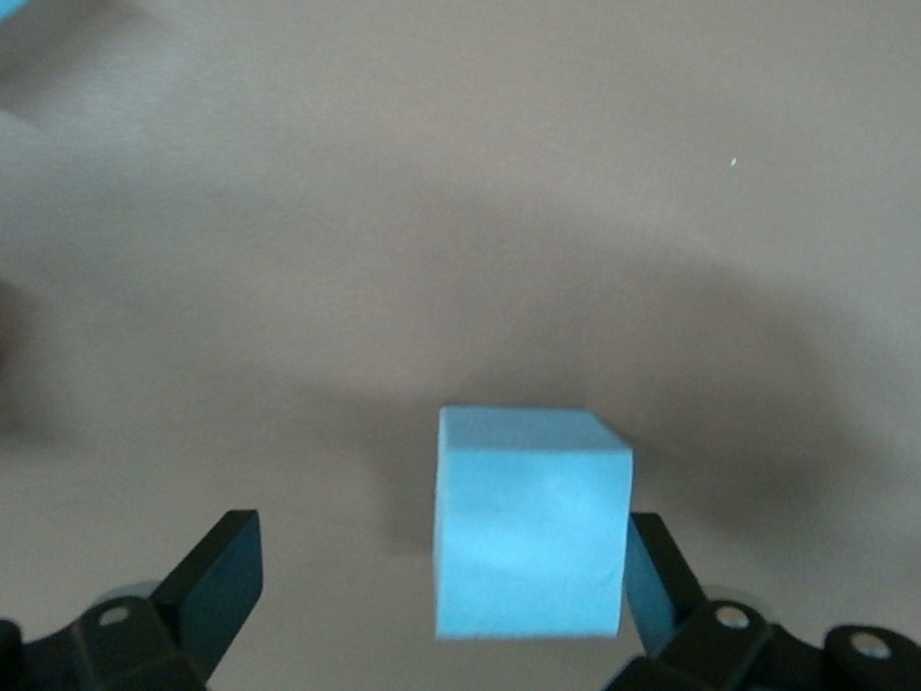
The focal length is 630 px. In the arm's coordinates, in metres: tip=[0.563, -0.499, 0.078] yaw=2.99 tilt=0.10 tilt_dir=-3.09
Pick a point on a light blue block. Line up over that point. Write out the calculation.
Light blue block: pixel (532, 505)
Spot straight below the gripper: (440, 514)
Offset right in the picture ~ 0.028 m
Offset up in the picture ~ 0.001 m
Picture right, in the arm's axes = (cos(yaw), sin(yaw)) = (cos(2.99), sin(2.99)) = (-0.989, 0.151)
Picture up, in the arm's axes = (-sin(yaw), cos(yaw)) = (-0.151, -0.989)
Move = offset right * picture right + offset up * picture up = 0.028 * (-0.989, 0.151) + 0.001 * (-0.151, -0.989) = (-0.028, 0.003) m
Goal = tip + move = (0.563, -0.499) + (-0.028, 0.003) = (0.535, -0.496) m
Length of the move = sqrt((-0.028)**2 + 0.003**2) = 0.028 m
Lined up to begin with (within 0.02 m)? 0.028 >= 0.02, so no
